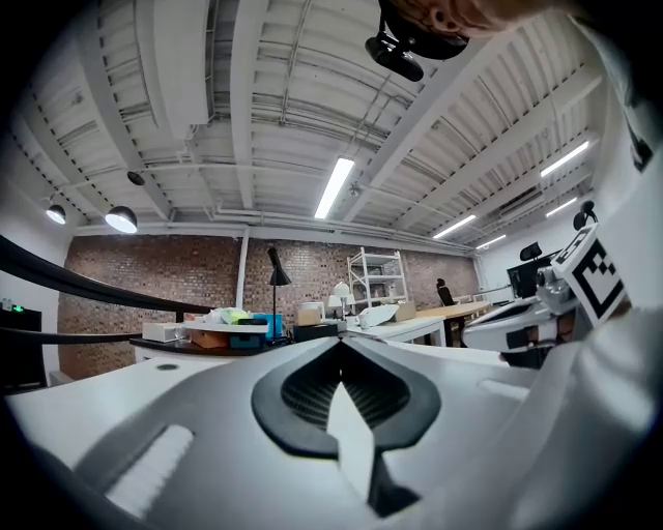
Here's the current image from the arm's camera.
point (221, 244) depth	258 cm
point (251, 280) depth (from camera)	260 cm
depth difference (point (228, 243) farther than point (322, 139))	90 cm
